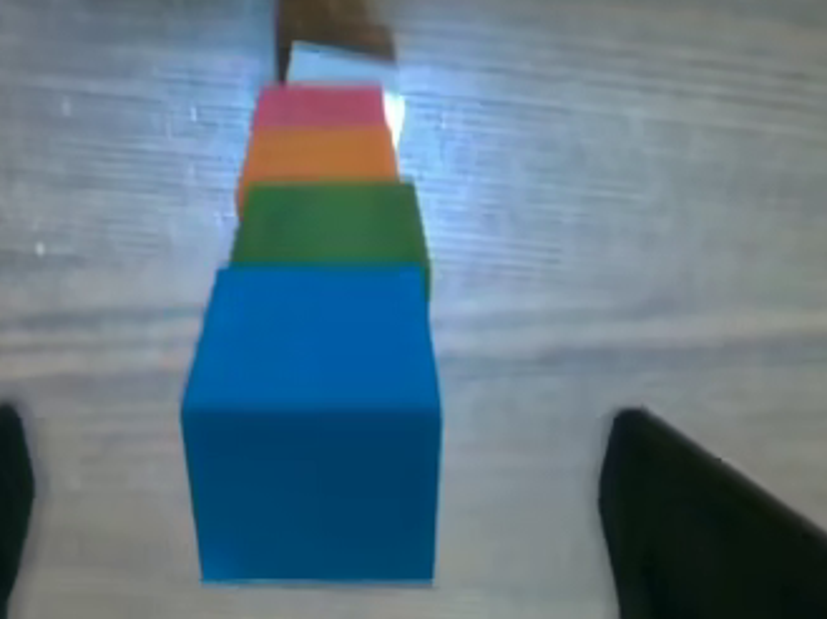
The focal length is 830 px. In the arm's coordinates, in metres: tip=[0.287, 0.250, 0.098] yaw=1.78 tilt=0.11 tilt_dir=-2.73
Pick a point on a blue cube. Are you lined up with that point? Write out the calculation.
Blue cube: at (317, 401)
Going straight down, the gripper lands at: (317, 448)
Offset right in the image ≈ 0.000 m
Offset up in the image ≈ 0.016 m
Image right, in the arm's axes = (cos(yaw), sin(yaw)) = (cos(1.78), sin(1.78)) = (-0.208, 0.978)
Image up, in the arm's axes = (-sin(yaw), cos(yaw)) = (-0.978, -0.208)
Move = offset right * image right + offset up * image up = 0.000 * (-0.208, 0.978) + 0.016 * (-0.978, -0.208) = (-0.016, -0.003) m
Goal = tip + move = (0.287, 0.250) + (-0.016, -0.003) = (0.271, 0.247) m
Distance to move = sqrt((-0.016)^2 + (-0.003)^2) = 0.016 m
Lined up (within 0.02 m)? 0.016 < 0.02, so yes
